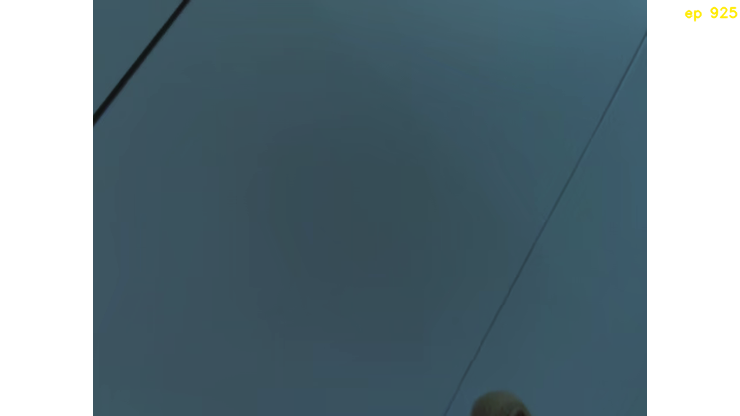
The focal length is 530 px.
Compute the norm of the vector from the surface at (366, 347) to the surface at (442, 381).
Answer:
Just about 107 millimeters.
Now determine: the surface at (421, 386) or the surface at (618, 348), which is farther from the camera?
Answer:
That's the surface at (618, 348).
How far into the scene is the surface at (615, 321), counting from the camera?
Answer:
646 millimeters or so.
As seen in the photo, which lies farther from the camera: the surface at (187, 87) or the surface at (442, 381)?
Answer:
The surface at (442, 381), by depth.
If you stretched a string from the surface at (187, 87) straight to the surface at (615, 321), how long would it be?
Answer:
About 573 millimeters, straight-line.
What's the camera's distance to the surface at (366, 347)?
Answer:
Somewhere near 417 millimeters.
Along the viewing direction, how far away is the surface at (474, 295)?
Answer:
About 498 millimeters.
